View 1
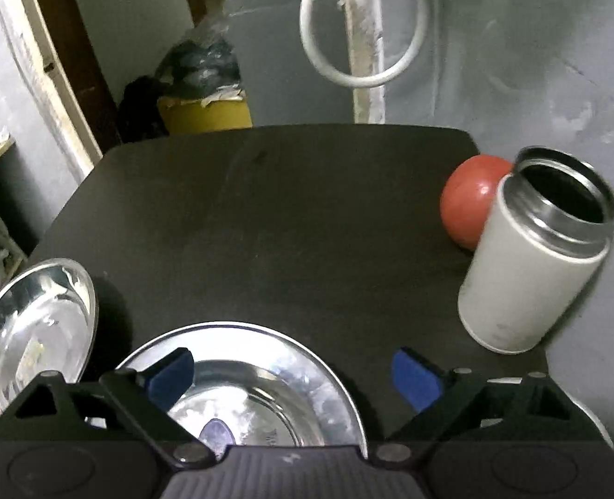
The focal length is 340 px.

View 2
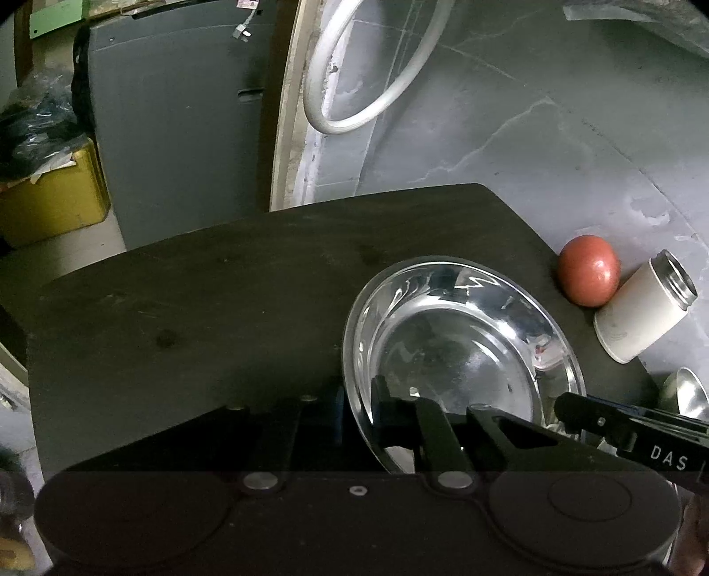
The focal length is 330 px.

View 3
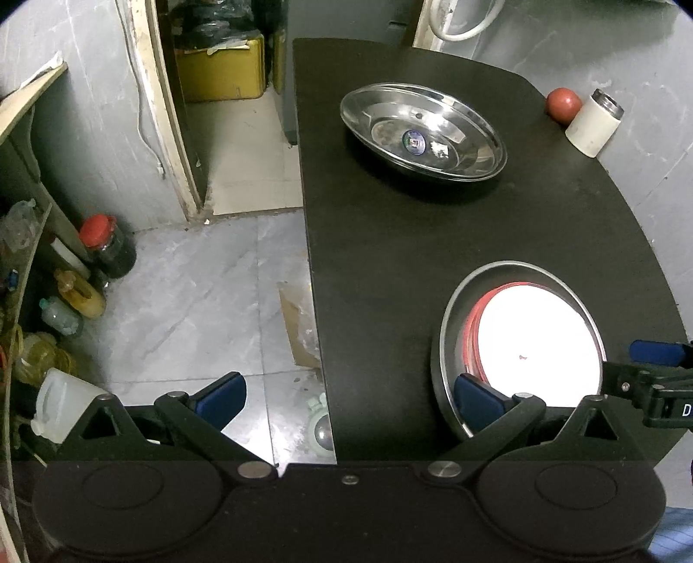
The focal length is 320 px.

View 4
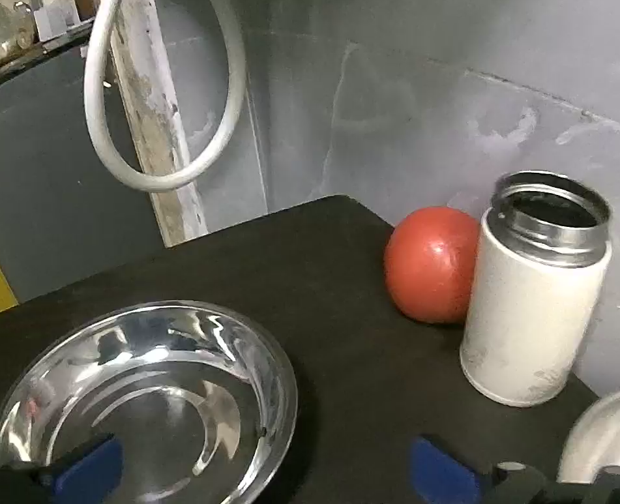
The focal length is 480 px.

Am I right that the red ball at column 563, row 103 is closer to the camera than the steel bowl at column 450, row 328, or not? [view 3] Nope
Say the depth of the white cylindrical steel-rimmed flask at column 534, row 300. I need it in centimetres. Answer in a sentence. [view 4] The image puts the white cylindrical steel-rimmed flask at column 534, row 300 at a depth of 19.1 cm.
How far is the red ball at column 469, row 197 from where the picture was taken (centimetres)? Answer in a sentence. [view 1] The red ball at column 469, row 197 has a depth from the camera of 19.8 cm.
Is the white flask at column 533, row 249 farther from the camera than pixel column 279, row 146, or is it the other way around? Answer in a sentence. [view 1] Of the white flask at column 533, row 249 and pixel column 279, row 146, the camera is farther from pixel column 279, row 146.
